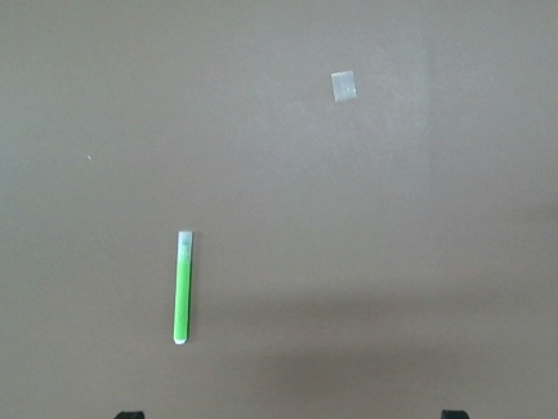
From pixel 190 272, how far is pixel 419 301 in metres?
0.266

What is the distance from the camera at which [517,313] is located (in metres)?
0.536

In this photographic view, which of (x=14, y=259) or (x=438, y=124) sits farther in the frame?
(x=14, y=259)

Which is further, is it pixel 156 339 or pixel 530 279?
pixel 156 339

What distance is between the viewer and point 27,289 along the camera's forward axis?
0.625 metres

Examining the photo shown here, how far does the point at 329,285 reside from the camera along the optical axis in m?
0.568

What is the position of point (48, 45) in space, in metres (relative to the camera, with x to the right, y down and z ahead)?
(-0.262, -0.186, 0.604)

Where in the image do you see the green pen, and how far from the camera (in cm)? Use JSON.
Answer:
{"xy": [181, 288], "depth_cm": 58.8}

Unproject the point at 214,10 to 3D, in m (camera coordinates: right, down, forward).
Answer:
(-0.070, -0.220, 0.572)

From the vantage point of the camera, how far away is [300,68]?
56.0 centimetres

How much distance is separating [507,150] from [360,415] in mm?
347

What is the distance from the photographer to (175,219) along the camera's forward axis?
0.592 metres

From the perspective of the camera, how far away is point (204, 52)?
0.576 meters

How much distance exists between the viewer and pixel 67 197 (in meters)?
0.611

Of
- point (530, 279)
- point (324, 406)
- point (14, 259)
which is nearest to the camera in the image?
point (530, 279)

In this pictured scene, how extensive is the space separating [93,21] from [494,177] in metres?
0.483

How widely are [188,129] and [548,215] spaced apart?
1.359 feet

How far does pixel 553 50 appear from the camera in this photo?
20.34 inches
